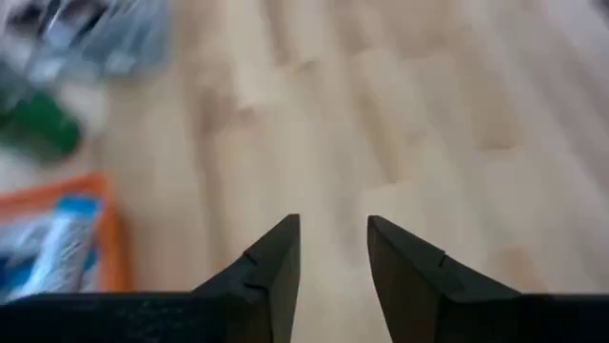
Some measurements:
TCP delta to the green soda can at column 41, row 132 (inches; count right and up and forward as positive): [-8.8, +0.1, +5.6]
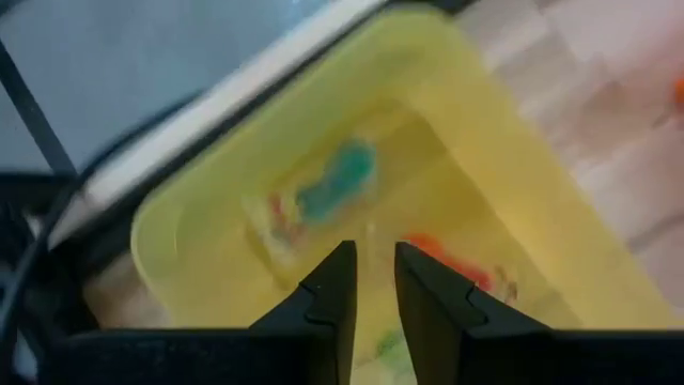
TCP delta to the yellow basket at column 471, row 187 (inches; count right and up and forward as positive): [+2.0, +0.1, +2.4]
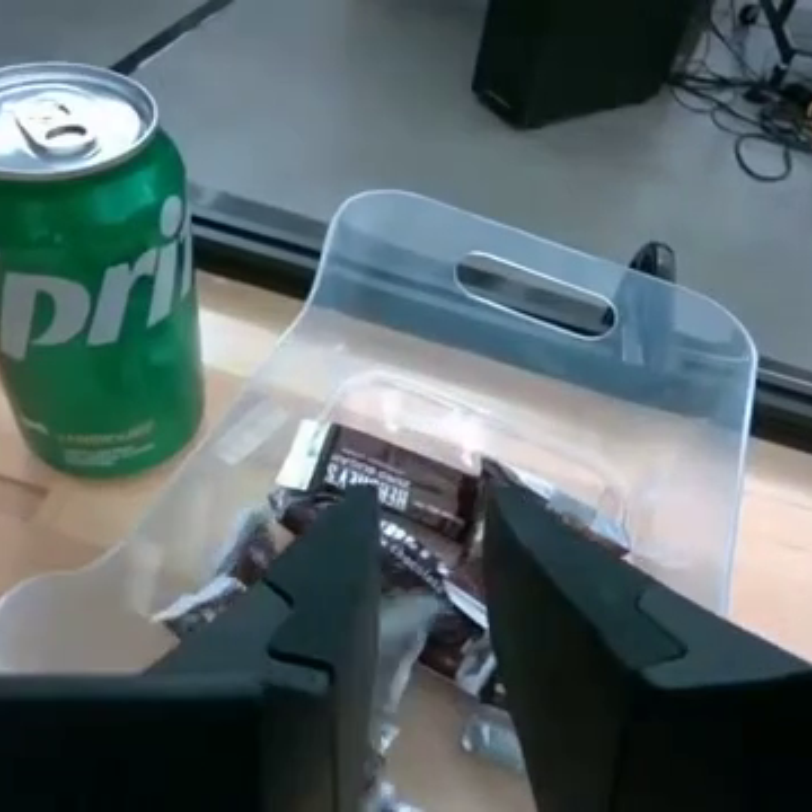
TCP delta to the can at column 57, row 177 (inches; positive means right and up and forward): [-3.4, +1.8, +3.2]
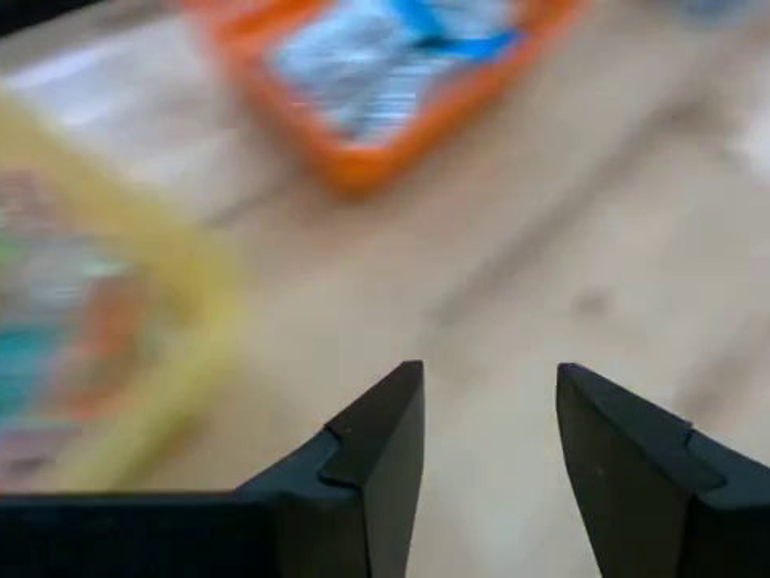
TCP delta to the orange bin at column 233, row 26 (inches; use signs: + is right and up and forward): [-4.0, +3.4, +5.8]
